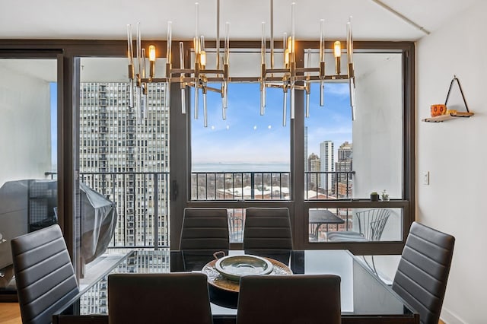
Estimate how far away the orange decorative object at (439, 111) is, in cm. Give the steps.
Edge pixels: (430, 110), (446, 110)
Physical size ≈ 13.4 cm
Apparent size = 446 − 430 = 16 px
Focal length ≈ 300 px
Depth = focal length × physical size / apparent size = 300 × 13.4 / 16 = 251.2 cm
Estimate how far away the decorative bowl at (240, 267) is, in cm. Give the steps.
Edge pixels: (216, 269), (272, 264)
Physical size ≈ 33.4 cm
Apparent size = √((272 − 216)² + (269 − 264)²) = 56 px
Depth = focal length × physical size / apparent size = 300 × 33.4 / 56 = 178.9 cm
